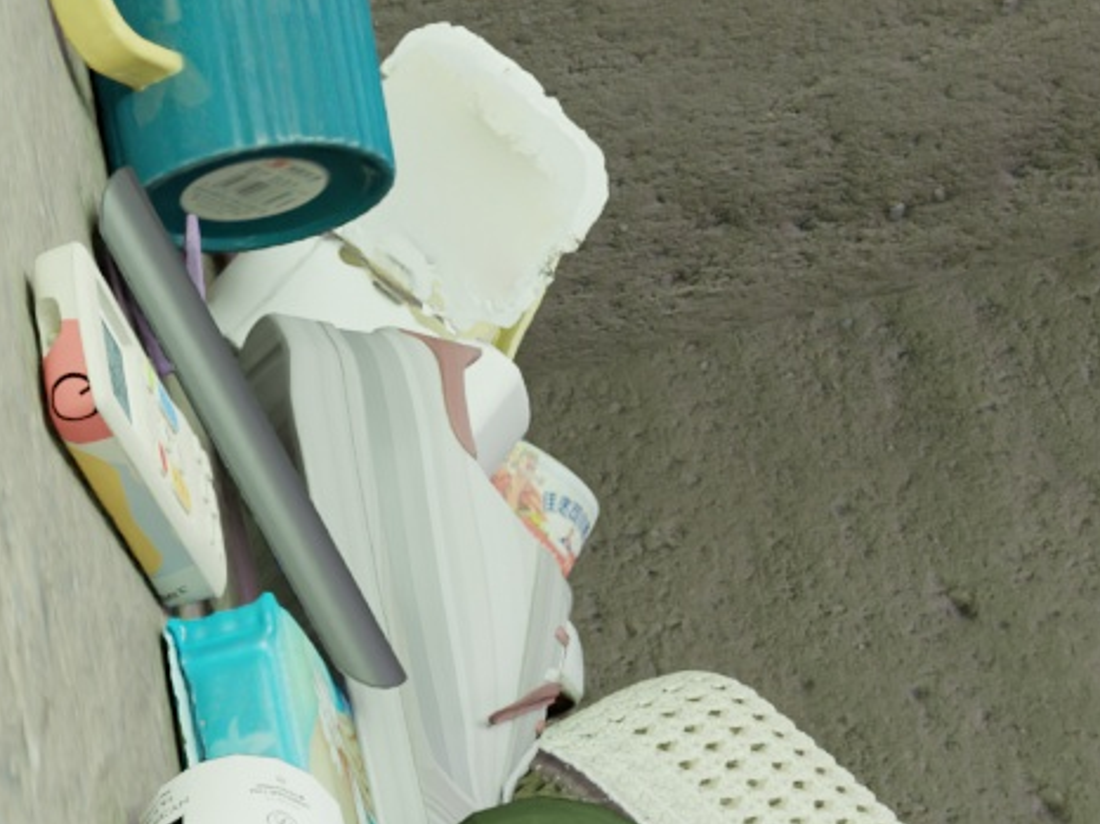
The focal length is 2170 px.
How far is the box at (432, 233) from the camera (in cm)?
71.8
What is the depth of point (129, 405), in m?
0.469
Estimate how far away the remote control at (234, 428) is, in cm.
54.7
